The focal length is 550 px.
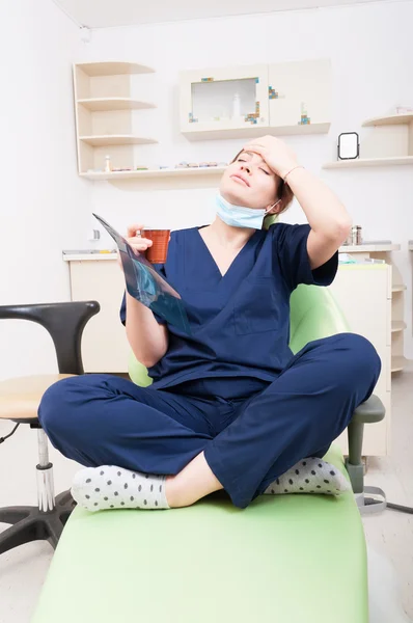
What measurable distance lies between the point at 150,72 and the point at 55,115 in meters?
0.85

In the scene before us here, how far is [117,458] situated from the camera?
99 cm

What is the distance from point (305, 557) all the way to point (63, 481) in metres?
1.38

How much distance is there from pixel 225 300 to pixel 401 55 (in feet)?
10.1

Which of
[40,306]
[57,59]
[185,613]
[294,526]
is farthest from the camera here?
[57,59]

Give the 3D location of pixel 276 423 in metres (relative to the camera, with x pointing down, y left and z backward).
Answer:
(0.19, -0.12, -0.93)

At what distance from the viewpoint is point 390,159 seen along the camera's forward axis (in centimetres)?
343

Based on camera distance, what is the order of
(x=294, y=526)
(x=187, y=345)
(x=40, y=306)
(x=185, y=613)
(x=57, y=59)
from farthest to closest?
(x=57, y=59), (x=40, y=306), (x=187, y=345), (x=294, y=526), (x=185, y=613)

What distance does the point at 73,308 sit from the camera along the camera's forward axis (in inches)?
65.3

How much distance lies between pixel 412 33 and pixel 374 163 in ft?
2.83

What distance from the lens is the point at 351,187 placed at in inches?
145

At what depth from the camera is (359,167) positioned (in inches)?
144

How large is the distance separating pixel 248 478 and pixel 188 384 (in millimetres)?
323

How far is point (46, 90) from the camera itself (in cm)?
319

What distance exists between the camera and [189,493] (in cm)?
97

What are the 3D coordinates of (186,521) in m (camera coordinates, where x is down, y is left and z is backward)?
(0.36, 0.03, -0.93)

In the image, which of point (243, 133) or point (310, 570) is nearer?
point (310, 570)

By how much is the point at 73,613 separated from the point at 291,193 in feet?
3.27

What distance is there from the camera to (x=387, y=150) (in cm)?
361

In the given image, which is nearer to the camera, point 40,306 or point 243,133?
point 40,306

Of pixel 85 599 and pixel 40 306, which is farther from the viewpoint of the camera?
pixel 40 306

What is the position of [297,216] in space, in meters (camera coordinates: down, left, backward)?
(-0.64, -0.62, -3.74)

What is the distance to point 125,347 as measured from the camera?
3.38 m
